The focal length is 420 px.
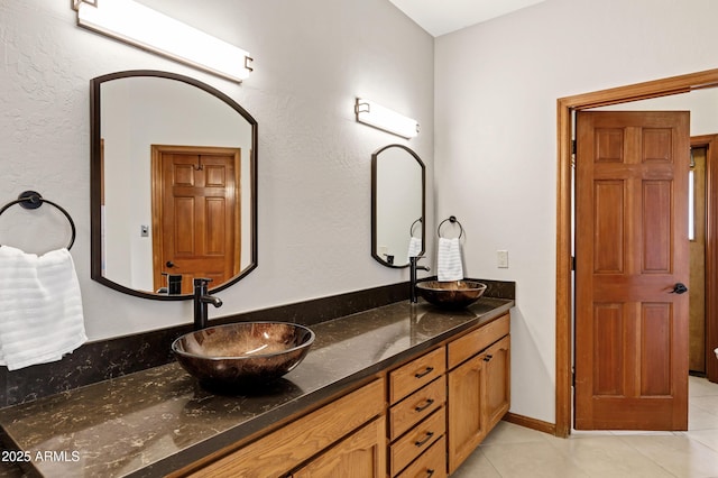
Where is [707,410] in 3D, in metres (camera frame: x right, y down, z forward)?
(2.50, 1.23, 3.03)

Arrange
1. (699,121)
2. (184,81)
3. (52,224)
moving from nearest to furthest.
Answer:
(52,224) → (184,81) → (699,121)

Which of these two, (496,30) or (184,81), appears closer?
(184,81)

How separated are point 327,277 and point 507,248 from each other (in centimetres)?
134

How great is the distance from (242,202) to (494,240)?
1811mm

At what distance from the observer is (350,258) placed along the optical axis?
2344 millimetres

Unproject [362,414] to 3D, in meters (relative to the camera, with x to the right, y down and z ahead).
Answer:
(0.01, 0.60, 1.44)

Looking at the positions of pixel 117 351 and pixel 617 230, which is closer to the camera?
pixel 117 351

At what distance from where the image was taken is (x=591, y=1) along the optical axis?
2.51 meters

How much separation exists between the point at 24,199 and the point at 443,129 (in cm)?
258

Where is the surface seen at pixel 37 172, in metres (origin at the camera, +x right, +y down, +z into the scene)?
(-0.92, -0.19, 1.21)

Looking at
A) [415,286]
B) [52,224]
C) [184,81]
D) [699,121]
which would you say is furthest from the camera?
[699,121]

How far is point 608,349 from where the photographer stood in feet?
9.04

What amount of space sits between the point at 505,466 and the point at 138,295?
209 centimetres

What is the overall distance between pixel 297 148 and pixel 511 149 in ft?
5.05

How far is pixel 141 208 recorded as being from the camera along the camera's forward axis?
1.46 m

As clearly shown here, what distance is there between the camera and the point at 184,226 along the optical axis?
1588 millimetres

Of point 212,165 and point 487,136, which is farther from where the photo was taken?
point 487,136

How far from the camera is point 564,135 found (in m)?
2.62

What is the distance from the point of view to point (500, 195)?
2855 mm

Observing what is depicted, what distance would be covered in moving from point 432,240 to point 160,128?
2079 millimetres

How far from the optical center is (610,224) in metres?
2.72

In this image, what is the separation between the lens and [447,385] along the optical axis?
1990 millimetres
